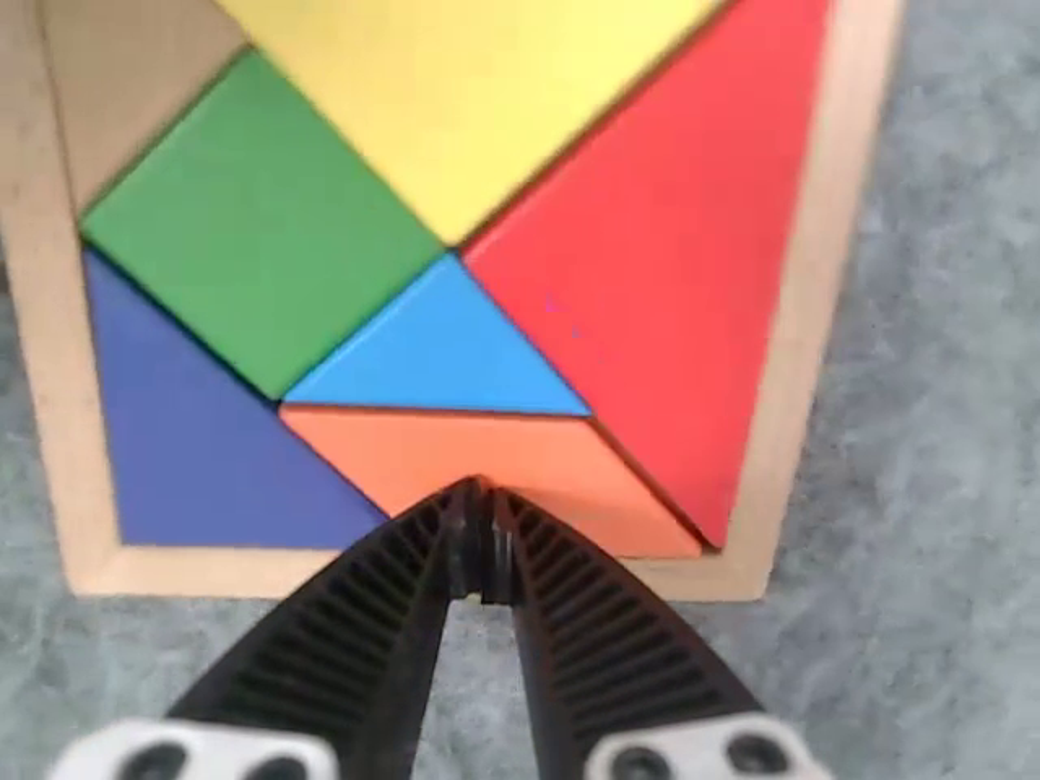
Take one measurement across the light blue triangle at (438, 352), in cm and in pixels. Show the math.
Physical size: about 2.4 cm
Endpoints: (436, 409), (443, 256)
Apparent size = sqrt((443 - 436)^2 + (409 - 256)^2) = 153 px
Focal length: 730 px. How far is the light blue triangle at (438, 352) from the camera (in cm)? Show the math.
Distance from the camera = focal length * physical size / apparent size = 730 * 2.4 / 153 = 11.5 cm
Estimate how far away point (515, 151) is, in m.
0.10
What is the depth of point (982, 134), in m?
0.12
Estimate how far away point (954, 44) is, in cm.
11.5
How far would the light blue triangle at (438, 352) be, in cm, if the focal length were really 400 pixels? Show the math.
Distance from the camera = focal length * physical size / apparent size = 400 * 2.4 / 153 = 6.3 cm
